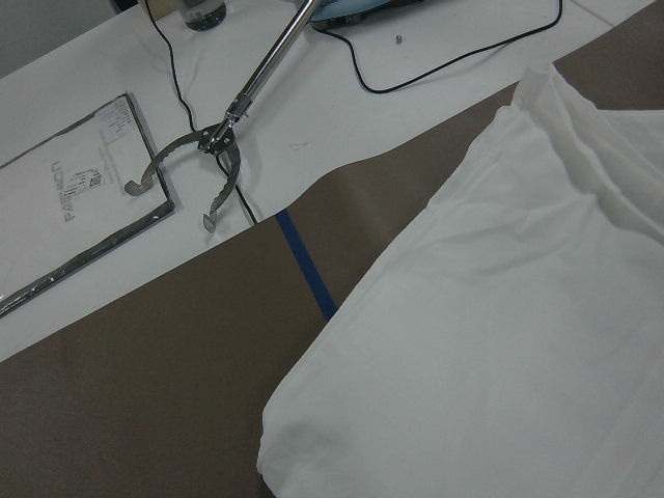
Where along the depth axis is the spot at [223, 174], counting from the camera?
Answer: About 22.0 inches.
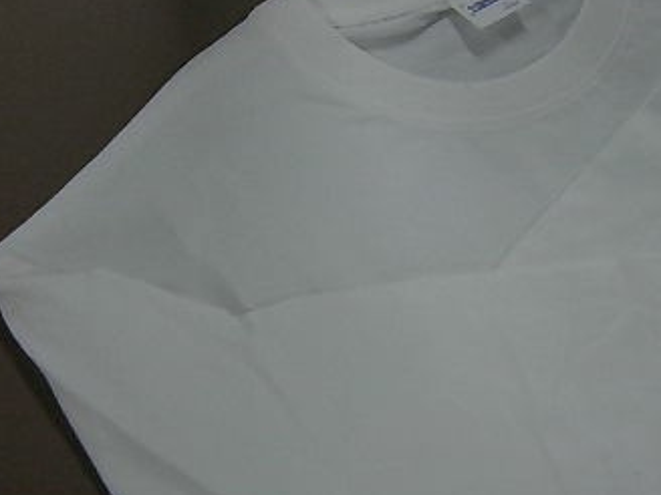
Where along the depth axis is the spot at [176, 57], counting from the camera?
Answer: About 16.5 inches.
